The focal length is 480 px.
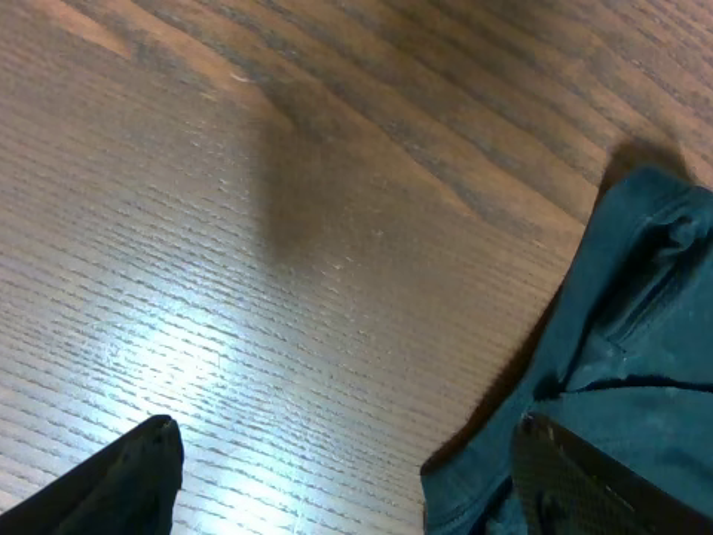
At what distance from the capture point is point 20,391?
17.6cm

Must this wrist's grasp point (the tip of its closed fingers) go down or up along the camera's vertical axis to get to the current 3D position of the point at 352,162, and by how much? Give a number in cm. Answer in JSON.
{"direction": "up", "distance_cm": 7.3}

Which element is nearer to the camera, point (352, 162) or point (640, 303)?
point (352, 162)

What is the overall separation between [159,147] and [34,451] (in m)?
0.125

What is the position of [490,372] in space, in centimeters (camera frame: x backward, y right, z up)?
(-20.2, 5.6, -4.4)

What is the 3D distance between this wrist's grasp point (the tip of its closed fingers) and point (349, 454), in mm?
113

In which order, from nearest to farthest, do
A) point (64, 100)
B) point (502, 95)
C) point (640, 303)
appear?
point (64, 100)
point (502, 95)
point (640, 303)

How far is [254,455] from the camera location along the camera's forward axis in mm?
193

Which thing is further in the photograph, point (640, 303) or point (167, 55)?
point (640, 303)

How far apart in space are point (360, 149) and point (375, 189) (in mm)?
16

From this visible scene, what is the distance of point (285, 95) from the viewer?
0.171 m

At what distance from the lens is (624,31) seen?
18.5 centimetres

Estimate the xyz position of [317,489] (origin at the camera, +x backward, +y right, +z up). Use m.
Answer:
(-0.200, -0.017, -0.093)

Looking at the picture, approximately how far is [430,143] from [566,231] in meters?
0.067

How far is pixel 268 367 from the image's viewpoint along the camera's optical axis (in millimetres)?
188

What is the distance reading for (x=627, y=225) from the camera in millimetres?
198

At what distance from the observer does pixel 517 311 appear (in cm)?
19.9

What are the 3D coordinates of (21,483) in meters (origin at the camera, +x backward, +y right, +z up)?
(-0.182, -0.130, -0.084)

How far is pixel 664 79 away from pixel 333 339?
166 millimetres

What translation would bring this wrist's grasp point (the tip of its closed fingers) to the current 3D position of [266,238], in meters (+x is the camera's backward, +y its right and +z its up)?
(-0.084, -0.031, 0.045)

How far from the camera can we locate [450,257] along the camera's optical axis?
0.191m

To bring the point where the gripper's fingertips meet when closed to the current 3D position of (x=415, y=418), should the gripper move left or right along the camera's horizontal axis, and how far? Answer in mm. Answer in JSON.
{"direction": "right", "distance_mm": 27}

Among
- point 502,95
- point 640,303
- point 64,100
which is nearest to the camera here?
point 64,100

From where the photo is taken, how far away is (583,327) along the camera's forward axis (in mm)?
204

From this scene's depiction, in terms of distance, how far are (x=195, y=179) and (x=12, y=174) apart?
0.062 meters

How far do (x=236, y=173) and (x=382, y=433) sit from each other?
11.9 centimetres

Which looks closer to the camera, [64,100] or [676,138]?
[64,100]
